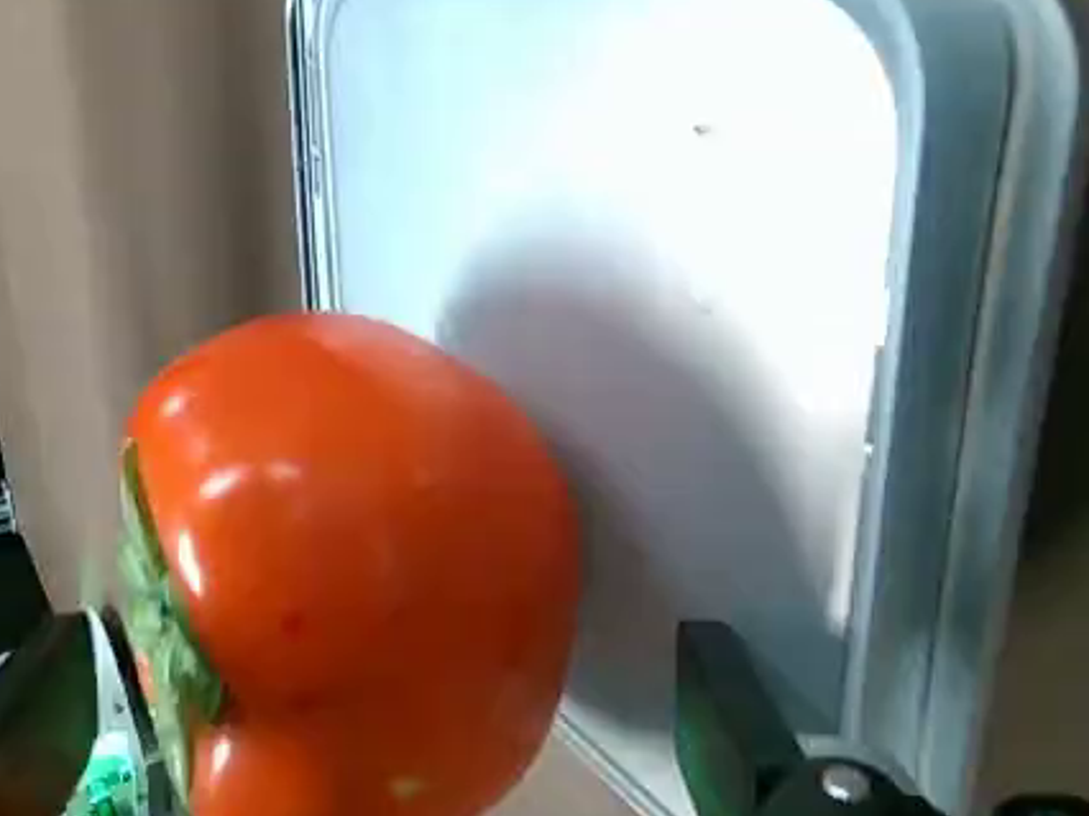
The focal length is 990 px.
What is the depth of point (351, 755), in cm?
14.0
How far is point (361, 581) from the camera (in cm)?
13.7
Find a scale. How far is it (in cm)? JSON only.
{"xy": [653, 175], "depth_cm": 14.2}
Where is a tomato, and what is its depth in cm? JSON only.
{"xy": [351, 584], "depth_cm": 13.7}
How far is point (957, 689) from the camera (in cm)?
13.7
